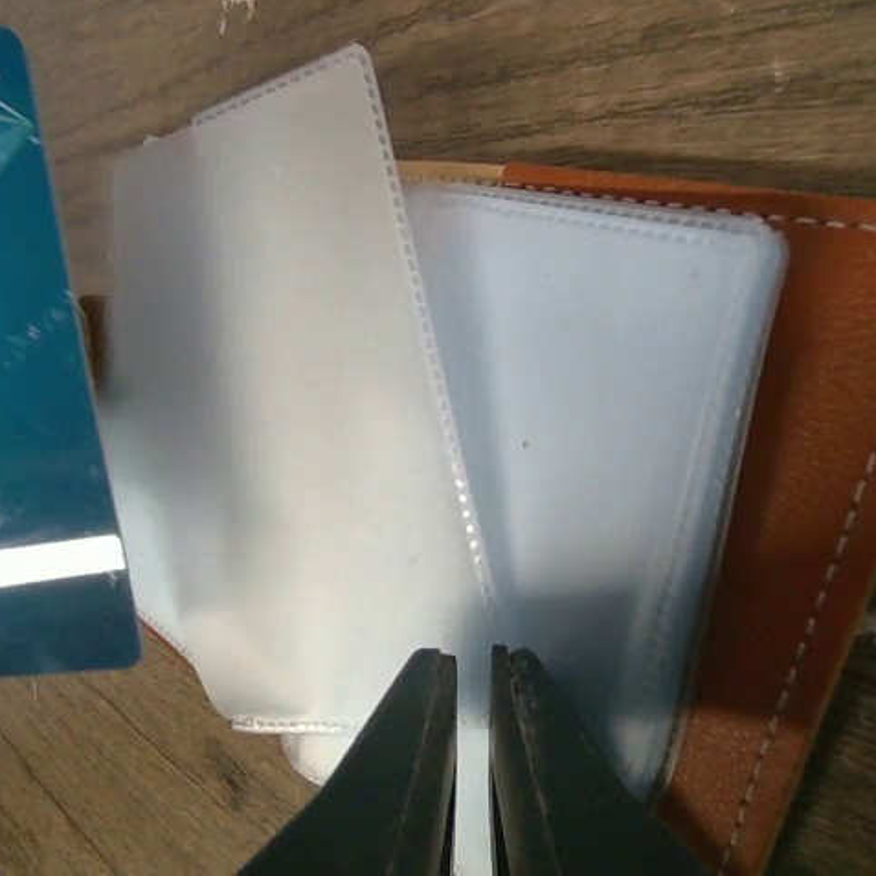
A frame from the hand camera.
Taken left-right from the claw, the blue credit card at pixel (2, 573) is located 65 mm to the left.
